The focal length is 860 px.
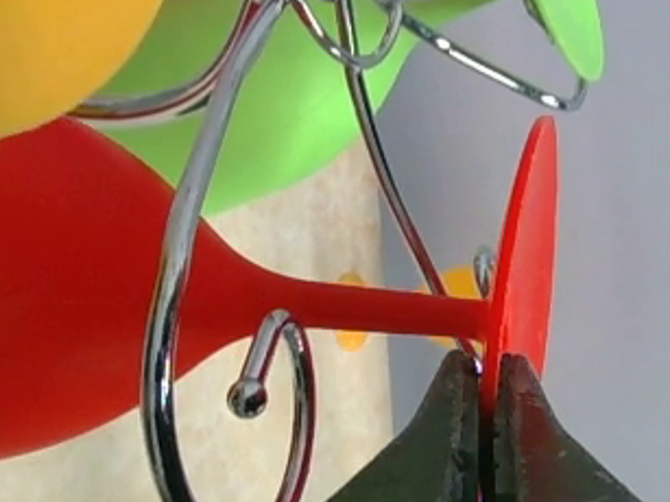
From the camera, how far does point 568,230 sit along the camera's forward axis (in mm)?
850

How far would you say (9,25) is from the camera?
0.101 meters

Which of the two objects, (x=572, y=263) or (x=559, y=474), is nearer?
(x=559, y=474)

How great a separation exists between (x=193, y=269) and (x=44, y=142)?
34mm

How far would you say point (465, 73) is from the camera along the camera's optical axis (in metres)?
0.905

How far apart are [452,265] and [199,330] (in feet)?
2.539

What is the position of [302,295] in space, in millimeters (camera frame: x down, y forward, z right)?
(8, 156, -5)

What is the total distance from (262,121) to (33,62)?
0.185 meters

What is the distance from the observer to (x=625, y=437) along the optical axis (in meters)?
0.823

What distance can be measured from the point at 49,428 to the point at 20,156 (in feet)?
0.156

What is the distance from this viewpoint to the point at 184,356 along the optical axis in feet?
0.516

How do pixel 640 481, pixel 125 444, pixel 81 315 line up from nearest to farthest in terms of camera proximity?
pixel 81 315, pixel 125 444, pixel 640 481

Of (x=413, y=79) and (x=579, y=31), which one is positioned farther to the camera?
(x=413, y=79)

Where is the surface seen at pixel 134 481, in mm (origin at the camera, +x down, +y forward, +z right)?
(149, 577, -127)

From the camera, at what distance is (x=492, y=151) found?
890 mm

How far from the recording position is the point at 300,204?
30.16 inches

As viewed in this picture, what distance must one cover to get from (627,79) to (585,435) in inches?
14.33

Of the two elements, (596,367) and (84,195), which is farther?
(596,367)

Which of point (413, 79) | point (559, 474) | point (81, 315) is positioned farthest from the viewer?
point (413, 79)

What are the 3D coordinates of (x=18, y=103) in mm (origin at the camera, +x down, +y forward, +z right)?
(-16, 102, -34)

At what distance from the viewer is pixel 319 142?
29.7cm

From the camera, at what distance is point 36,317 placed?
0.150 metres
